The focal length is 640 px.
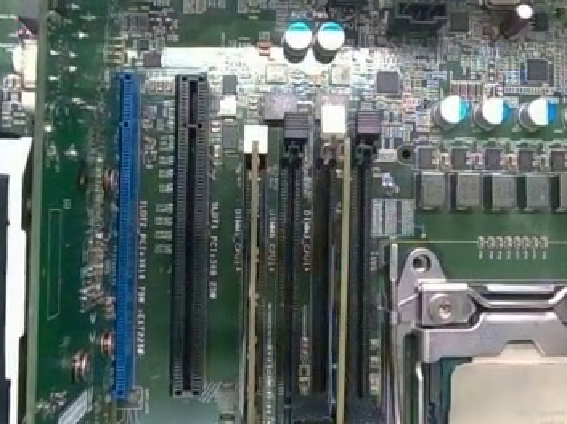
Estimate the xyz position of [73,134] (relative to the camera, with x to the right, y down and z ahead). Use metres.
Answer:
(-0.044, -0.016, 0.132)

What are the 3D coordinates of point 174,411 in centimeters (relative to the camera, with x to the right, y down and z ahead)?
(-3.1, 5.8, 18.7)

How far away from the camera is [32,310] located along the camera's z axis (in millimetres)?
115

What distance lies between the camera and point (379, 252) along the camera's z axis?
0.189 metres

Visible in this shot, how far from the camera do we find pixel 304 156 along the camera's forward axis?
7.17 inches

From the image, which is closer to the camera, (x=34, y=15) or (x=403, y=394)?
(x=34, y=15)

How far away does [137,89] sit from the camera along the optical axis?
18.2cm

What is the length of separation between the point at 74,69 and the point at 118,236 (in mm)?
57

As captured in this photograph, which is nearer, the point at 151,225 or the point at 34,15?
the point at 34,15

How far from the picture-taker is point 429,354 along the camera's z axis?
18.3 centimetres

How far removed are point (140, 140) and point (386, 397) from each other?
10.4cm

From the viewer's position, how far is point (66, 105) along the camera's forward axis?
0.418 feet

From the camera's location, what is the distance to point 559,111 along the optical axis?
0.192 metres

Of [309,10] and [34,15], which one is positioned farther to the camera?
[309,10]

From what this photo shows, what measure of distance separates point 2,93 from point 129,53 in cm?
3.9

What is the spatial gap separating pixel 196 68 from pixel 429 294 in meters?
0.095

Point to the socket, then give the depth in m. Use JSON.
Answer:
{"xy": [526, 403], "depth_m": 0.184}

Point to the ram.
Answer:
(341,318)

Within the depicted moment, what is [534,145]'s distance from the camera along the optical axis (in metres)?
0.191
